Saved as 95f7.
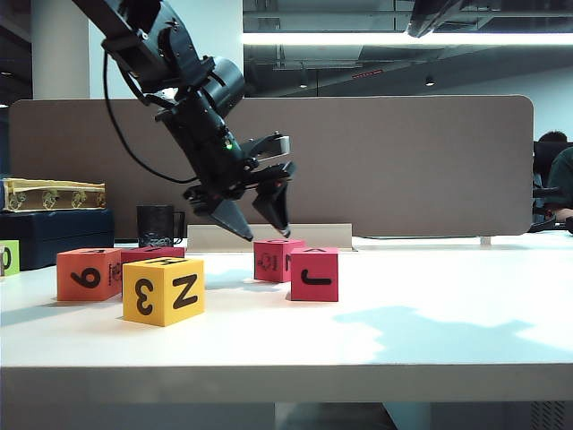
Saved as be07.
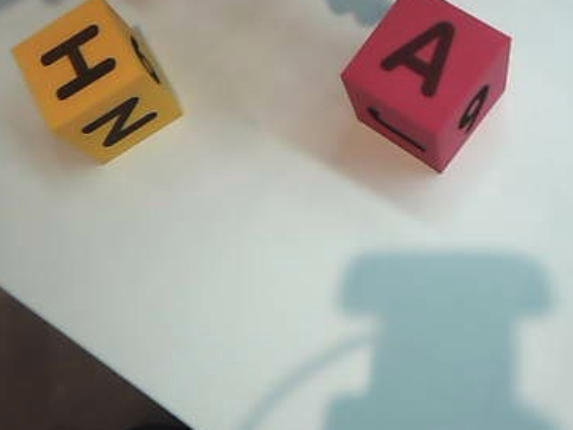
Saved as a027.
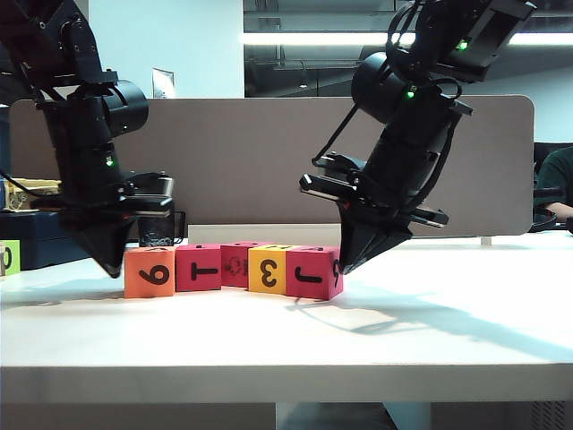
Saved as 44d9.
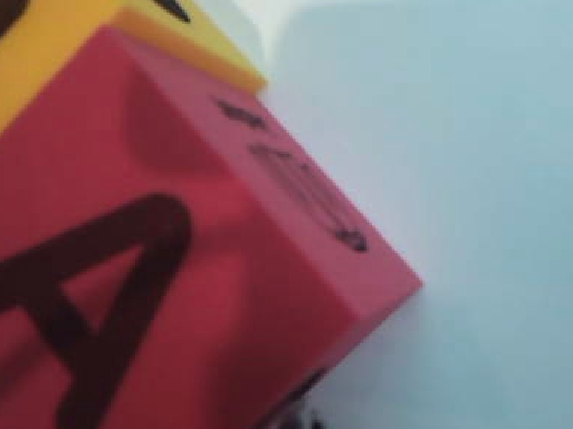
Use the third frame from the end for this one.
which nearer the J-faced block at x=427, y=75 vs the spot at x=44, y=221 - the J-faced block at x=427, y=75
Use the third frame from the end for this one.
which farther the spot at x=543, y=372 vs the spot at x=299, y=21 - the spot at x=299, y=21
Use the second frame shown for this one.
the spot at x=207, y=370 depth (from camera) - 339 millimetres
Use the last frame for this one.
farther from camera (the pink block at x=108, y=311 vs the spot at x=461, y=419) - the spot at x=461, y=419
